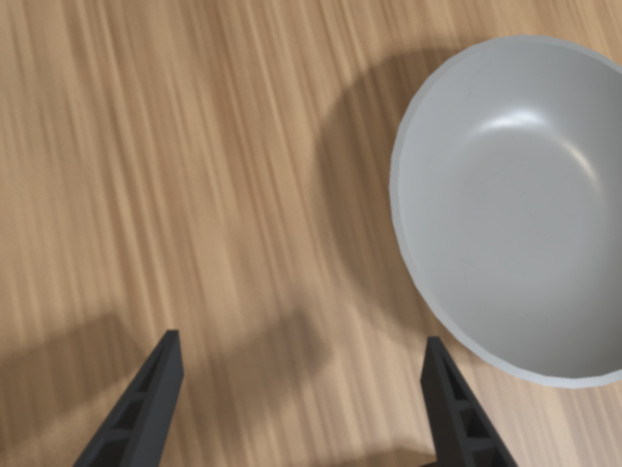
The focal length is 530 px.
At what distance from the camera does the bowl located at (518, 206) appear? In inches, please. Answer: 8.1 in
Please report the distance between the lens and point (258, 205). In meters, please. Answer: 0.189 m
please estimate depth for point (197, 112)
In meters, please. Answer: 0.190 m
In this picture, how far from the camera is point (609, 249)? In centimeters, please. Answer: 21.0 cm
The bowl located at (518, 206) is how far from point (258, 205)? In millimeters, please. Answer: 102 mm
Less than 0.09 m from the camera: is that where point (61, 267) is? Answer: no
